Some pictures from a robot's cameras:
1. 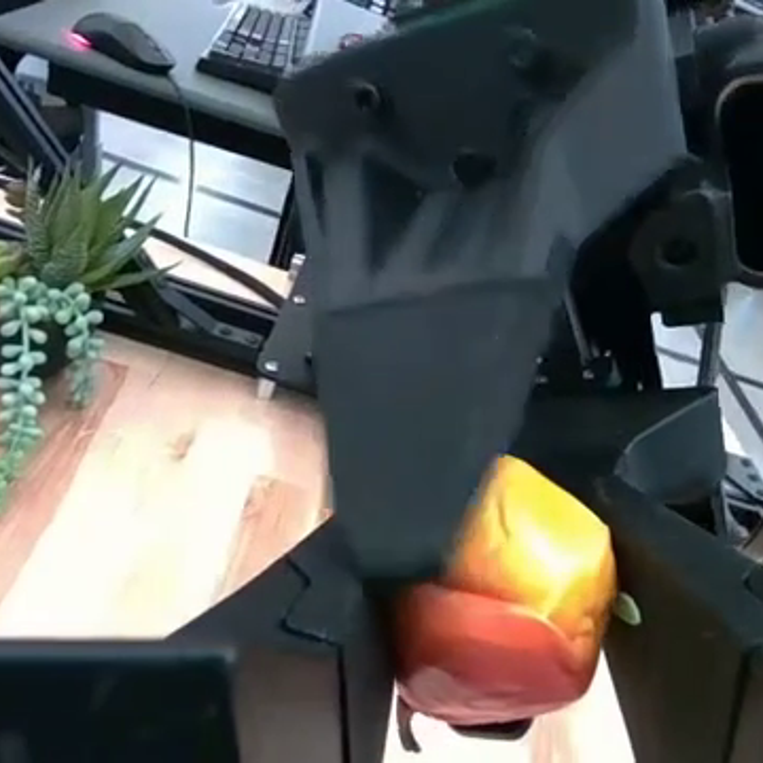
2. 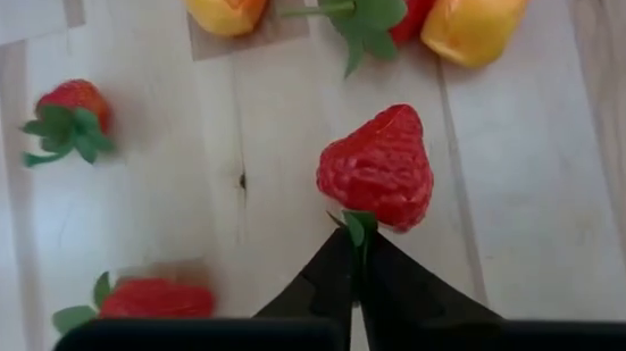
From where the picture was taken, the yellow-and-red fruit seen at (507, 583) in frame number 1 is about 76 mm away.
